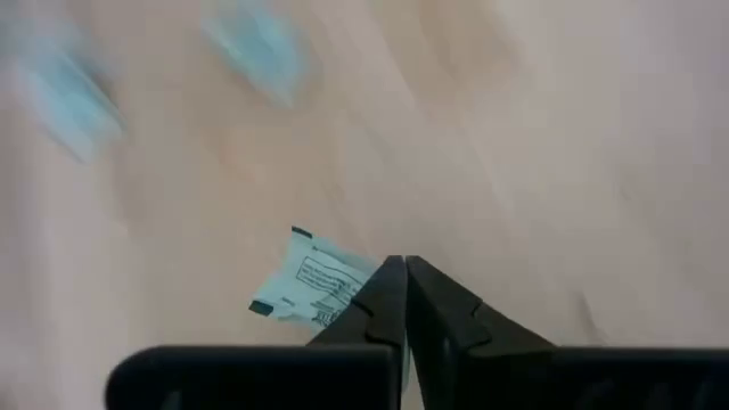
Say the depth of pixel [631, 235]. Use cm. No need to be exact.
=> around 13cm
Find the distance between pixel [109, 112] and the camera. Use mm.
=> around 183mm
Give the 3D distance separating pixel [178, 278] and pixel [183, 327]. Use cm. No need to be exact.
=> around 2cm
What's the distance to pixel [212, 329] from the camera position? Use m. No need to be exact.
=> around 0.15m
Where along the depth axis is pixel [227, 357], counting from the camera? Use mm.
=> around 35mm
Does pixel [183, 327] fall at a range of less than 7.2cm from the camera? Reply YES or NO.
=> NO
